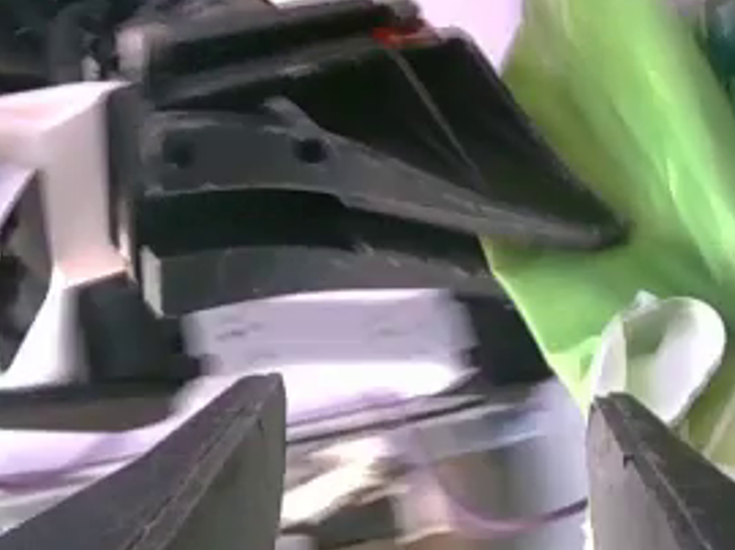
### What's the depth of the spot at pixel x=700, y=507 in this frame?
about 9.5 cm

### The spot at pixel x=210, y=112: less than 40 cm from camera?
yes

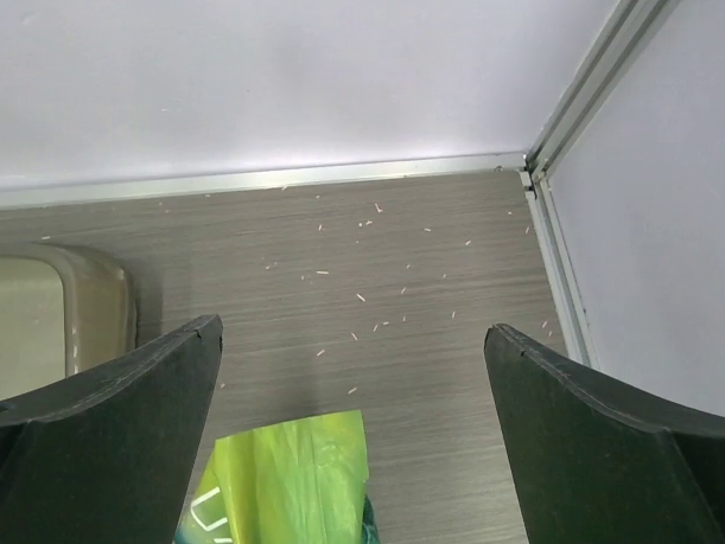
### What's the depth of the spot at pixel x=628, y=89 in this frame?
about 44.2 cm

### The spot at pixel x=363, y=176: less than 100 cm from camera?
yes

